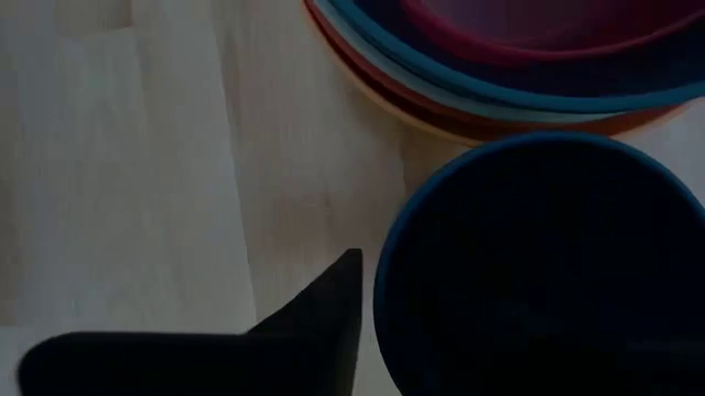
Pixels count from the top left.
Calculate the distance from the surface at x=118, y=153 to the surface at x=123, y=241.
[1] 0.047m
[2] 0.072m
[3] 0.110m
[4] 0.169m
1
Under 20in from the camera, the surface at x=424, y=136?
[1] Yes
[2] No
1
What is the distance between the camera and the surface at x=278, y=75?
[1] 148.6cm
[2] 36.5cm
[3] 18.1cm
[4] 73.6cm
3
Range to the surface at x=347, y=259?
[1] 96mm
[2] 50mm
1
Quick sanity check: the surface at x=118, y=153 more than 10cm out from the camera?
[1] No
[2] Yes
2
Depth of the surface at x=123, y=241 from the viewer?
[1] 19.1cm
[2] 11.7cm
1
